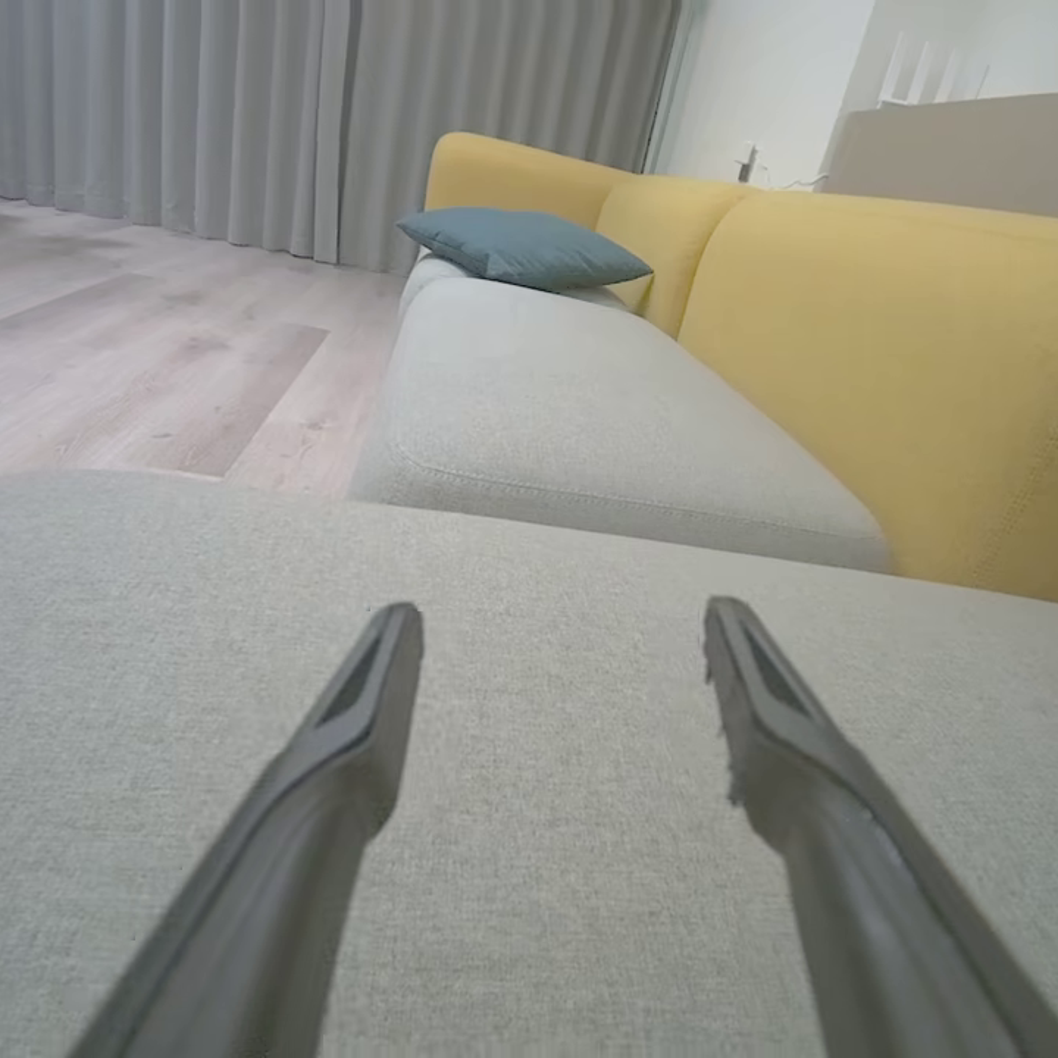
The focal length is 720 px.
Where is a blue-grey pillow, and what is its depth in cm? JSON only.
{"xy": [522, 247], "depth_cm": 163.7}
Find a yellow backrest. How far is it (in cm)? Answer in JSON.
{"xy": [1045, 376], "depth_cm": 65.9}
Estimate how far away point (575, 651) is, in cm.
35.0
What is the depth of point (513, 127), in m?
3.328
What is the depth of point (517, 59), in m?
3.202
